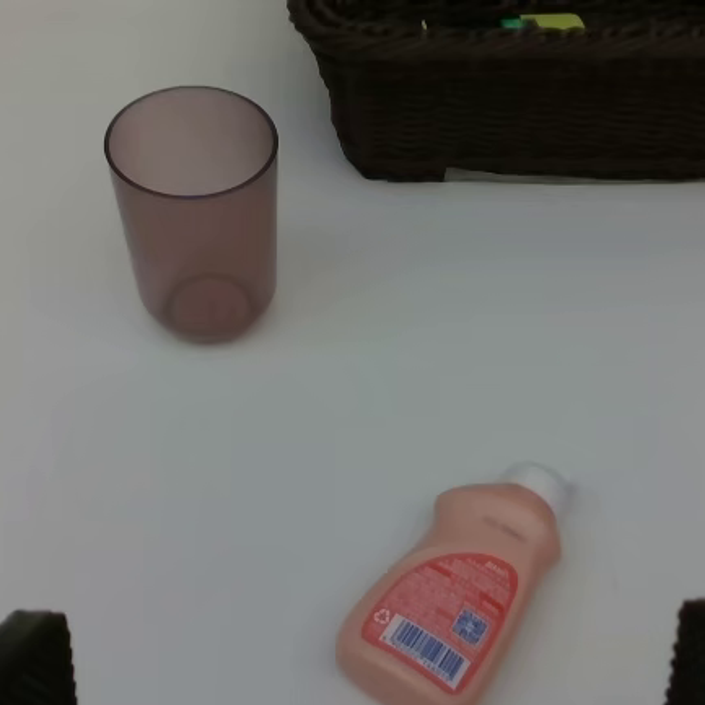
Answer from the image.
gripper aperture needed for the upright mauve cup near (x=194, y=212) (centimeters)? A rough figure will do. 6 centimeters
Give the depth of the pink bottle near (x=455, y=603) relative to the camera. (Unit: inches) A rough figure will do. 14 inches
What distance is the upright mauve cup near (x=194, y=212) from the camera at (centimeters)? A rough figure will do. 38 centimeters
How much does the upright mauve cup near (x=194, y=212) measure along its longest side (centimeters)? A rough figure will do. 11 centimeters
